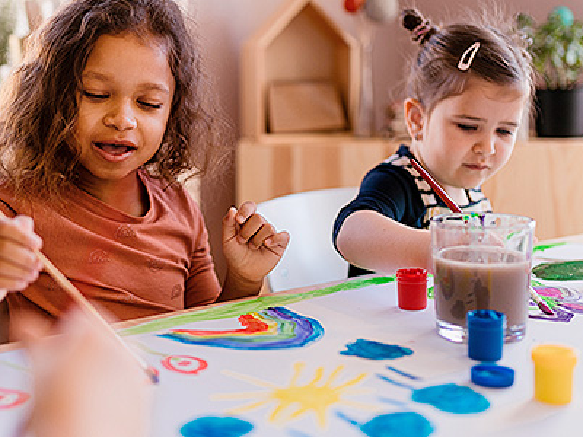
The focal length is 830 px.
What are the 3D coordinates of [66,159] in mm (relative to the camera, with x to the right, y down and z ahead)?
(-316, -83, 1152)

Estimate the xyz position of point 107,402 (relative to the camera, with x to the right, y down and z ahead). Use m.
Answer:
(-0.10, 0.10, 0.46)

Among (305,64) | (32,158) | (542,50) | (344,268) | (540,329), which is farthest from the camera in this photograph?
(305,64)

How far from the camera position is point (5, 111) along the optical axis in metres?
1.20

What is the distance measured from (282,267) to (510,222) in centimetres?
53

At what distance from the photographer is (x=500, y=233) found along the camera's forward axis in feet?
2.73

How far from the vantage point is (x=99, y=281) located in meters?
1.11

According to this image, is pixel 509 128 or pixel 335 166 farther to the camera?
pixel 335 166

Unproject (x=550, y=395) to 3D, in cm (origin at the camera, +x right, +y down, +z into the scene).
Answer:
(20, 14, 65)

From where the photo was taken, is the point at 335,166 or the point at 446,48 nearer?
the point at 446,48

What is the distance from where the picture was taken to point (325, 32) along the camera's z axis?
2435mm

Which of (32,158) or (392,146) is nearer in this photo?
(32,158)

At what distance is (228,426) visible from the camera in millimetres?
598

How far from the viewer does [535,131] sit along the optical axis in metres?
2.22

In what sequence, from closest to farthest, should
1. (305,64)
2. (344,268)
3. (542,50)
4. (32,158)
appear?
1. (32,158)
2. (344,268)
3. (542,50)
4. (305,64)

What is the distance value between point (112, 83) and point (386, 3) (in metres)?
1.36

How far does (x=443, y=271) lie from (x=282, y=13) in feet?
5.03

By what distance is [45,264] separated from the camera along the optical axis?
0.65 metres

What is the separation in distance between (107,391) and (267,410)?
19 centimetres

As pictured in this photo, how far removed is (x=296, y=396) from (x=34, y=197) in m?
0.59

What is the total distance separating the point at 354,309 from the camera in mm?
914

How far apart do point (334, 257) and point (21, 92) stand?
0.59m

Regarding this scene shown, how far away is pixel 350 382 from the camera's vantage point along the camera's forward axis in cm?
69
